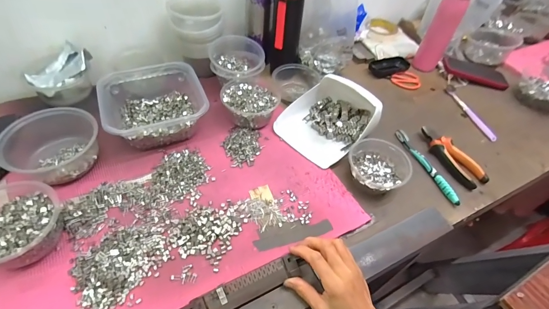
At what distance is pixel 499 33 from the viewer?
2.854 feet

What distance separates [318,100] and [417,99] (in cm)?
27.6

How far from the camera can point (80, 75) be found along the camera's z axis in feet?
1.906

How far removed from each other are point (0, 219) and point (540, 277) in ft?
2.654

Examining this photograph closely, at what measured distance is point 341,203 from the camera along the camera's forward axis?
49.2cm

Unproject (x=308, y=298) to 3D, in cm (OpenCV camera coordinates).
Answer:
(4.4, 18.9, 38.3)

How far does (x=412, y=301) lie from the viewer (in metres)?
1.108

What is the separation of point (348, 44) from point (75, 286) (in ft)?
2.214

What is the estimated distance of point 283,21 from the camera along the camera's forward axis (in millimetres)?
608

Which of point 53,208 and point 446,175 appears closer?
point 53,208

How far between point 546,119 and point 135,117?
3.051ft

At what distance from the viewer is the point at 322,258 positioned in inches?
15.12

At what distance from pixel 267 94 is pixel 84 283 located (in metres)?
0.420

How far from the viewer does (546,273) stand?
48.4cm

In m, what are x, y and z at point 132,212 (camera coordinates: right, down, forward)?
(-0.218, 0.089, 0.449)

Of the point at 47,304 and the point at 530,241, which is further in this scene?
the point at 530,241

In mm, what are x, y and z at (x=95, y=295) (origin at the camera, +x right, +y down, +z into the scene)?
(-225, 177, 367)

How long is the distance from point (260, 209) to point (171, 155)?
0.623ft

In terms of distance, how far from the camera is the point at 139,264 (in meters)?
0.397

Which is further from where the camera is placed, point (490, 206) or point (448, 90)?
point (448, 90)

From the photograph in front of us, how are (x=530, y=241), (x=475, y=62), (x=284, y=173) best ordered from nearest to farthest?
(x=284, y=173) → (x=475, y=62) → (x=530, y=241)

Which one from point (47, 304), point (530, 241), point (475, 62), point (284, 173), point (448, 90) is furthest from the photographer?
point (530, 241)

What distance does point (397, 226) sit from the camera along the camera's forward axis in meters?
0.465
